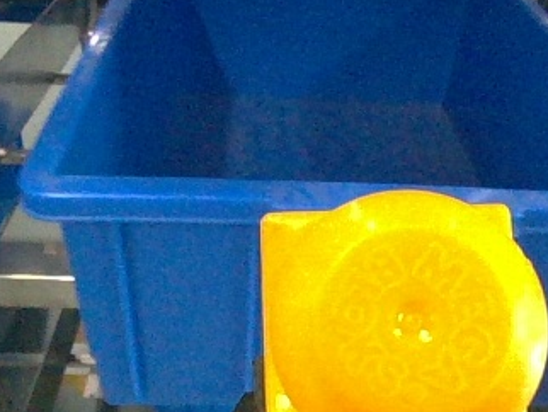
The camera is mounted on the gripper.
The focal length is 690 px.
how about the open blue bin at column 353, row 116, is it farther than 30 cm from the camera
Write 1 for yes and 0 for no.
1

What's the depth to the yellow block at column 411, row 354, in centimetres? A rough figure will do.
Relative to the camera, the yellow block at column 411, row 354 sits at a depth of 6 cm.

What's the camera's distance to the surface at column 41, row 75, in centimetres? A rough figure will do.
The surface at column 41, row 75 has a depth from the camera of 91 cm.

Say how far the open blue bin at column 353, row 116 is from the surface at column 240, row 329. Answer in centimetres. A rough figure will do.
The segment joining the open blue bin at column 353, row 116 and the surface at column 240, row 329 has a length of 45 cm.

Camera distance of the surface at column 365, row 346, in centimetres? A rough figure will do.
The range from the camera to the surface at column 365, row 346 is 6 cm.

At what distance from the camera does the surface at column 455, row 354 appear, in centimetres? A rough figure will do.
From the viewpoint of this photo, the surface at column 455, row 354 is 6 cm away.

